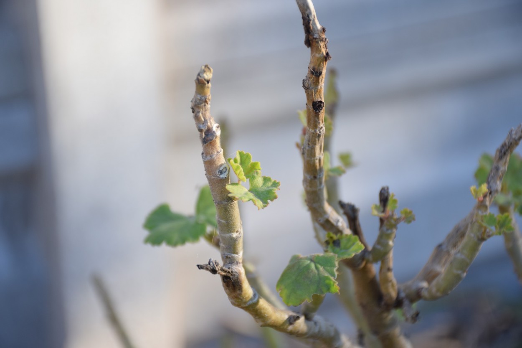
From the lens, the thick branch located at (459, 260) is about 14.8in away.
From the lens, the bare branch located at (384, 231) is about 14.9in away.
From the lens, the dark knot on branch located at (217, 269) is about 12.3in away.
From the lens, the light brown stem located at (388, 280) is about 15.7in away.
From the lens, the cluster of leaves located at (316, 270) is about 13.7in away.
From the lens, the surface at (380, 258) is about 15.2in away.
